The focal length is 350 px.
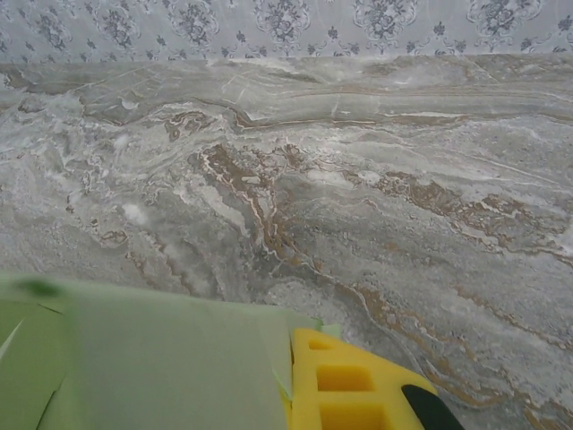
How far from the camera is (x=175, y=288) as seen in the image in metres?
0.23

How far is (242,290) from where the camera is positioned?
221mm

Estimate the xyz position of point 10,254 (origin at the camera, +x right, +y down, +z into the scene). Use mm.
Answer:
(-217, 31, 271)

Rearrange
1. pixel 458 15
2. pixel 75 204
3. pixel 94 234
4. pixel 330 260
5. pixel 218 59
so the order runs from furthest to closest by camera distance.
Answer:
pixel 218 59 > pixel 458 15 > pixel 75 204 > pixel 94 234 > pixel 330 260

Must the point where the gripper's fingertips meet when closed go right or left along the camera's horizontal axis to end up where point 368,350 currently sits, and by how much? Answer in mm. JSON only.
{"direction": "right", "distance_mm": 42}

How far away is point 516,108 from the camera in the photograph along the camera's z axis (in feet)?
0.97

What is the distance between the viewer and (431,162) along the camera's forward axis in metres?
0.27

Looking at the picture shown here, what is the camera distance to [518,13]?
346 millimetres

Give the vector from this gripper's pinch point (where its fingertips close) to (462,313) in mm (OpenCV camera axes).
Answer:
(95, 19, 98)

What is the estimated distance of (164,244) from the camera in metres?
0.26

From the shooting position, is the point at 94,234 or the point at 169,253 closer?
the point at 169,253

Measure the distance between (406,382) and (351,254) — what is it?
0.16 meters

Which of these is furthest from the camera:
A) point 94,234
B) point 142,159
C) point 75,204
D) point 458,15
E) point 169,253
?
point 458,15

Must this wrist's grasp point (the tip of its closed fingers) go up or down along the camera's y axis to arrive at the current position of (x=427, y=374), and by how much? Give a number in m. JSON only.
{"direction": "down", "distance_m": 0.044}

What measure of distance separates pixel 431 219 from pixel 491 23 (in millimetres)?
263

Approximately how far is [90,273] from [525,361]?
271mm

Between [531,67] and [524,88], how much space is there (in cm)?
3.8

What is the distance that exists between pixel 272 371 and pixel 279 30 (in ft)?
1.41

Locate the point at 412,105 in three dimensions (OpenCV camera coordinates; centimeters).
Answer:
(11.4, -10.1, 31.9)

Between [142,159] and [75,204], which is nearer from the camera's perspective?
[75,204]

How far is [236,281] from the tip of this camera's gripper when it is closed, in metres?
0.14

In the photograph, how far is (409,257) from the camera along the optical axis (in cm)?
21.9

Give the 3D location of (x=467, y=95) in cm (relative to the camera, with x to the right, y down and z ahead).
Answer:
(16.5, -11.0, 31.7)

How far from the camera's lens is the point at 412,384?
0.209 feet

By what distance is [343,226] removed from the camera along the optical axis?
0.794 ft

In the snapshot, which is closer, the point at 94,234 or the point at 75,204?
the point at 94,234

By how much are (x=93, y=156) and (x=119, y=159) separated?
3.3 centimetres
